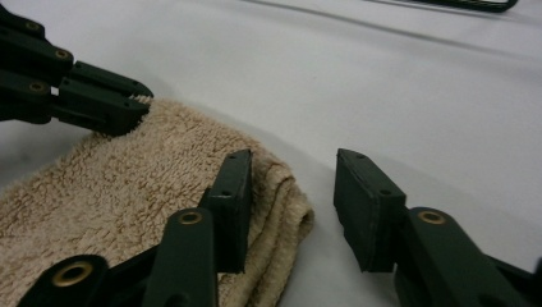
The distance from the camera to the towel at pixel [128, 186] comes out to 11.6 cm.
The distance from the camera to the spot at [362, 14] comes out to 16.2 cm.
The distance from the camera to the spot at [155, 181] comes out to 11.2 cm.
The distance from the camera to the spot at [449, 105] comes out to 11.8 cm.
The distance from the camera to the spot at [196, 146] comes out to 11.9 cm.
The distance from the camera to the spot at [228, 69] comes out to 17.1 cm.
